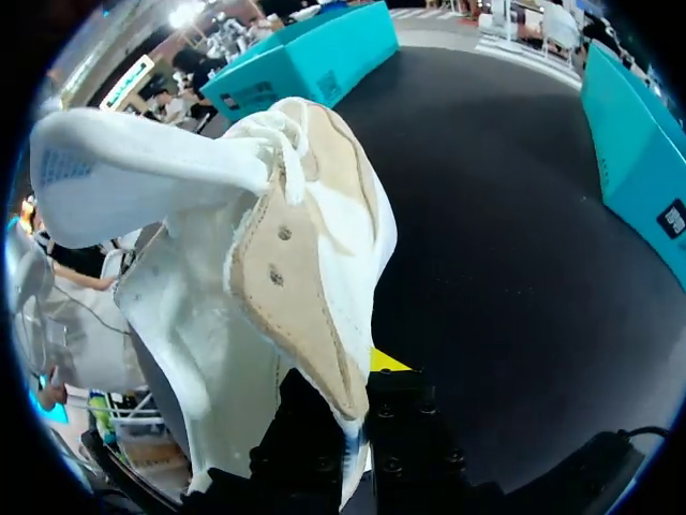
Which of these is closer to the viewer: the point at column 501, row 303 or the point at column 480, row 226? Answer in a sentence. Depth-wise, of the point at column 501, row 303 and the point at column 480, row 226, the nearer is the point at column 501, row 303.
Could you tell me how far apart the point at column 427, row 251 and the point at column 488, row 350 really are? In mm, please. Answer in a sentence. A straight line from the point at column 427, row 251 to the point at column 488, row 350 would be 100 millimeters long.
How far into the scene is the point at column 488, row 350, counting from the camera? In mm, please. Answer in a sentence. The point at column 488, row 350 lies at roughly 149 millimeters from the camera.
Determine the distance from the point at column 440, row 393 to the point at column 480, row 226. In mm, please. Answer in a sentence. In the real scene, the point at column 440, row 393 and the point at column 480, row 226 are separated by 147 millimeters, point to point.
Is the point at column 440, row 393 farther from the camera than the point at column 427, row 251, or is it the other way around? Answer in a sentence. Depth comparison of the point at column 440, row 393 and the point at column 427, row 251: the farther is the point at column 427, row 251.
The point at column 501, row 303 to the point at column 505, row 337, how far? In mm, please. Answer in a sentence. Measured point to point, the point at column 501, row 303 and the point at column 505, row 337 are 29 millimeters apart.
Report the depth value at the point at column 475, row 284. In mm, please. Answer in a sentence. The point at column 475, row 284 lies at roughly 168 millimeters from the camera.
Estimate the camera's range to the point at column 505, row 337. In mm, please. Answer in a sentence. The depth of the point at column 505, row 337 is 147 millimeters.
